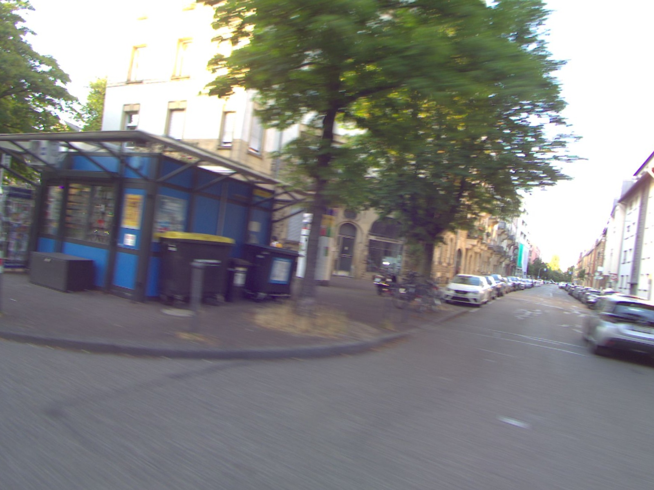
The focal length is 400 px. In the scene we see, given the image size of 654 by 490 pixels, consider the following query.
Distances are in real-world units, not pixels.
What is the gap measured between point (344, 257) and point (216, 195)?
15.4 metres

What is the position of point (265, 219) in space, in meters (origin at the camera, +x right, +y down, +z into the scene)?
(-1.56, -0.62, 10.35)

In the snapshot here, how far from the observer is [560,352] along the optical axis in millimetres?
9368

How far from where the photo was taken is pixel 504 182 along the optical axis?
13.2 meters

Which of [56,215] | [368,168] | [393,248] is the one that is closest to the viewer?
[368,168]

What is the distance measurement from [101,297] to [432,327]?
7955 mm

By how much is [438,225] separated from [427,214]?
0.99 meters

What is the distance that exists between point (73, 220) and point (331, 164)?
5.75m

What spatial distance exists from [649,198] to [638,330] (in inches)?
1464

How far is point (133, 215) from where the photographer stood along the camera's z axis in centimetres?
771

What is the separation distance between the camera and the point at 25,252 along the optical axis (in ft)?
29.6

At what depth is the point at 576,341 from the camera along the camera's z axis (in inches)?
450

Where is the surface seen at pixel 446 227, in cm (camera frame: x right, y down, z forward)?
(442, -62, 1474)

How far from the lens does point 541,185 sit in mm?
12489

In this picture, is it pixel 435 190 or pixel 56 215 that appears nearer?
pixel 56 215

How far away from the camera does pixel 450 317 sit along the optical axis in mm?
13023

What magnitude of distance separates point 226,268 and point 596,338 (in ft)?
29.0

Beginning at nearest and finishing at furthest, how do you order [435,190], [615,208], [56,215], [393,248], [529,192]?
[56,215] < [435,190] < [529,192] < [393,248] < [615,208]

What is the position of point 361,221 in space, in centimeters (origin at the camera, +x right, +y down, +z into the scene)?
(210, -136, 2389)

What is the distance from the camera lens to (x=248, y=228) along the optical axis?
9.77 meters

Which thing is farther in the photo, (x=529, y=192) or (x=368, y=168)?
(x=529, y=192)

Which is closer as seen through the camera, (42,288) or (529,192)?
(42,288)

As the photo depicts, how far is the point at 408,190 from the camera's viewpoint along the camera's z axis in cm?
1164
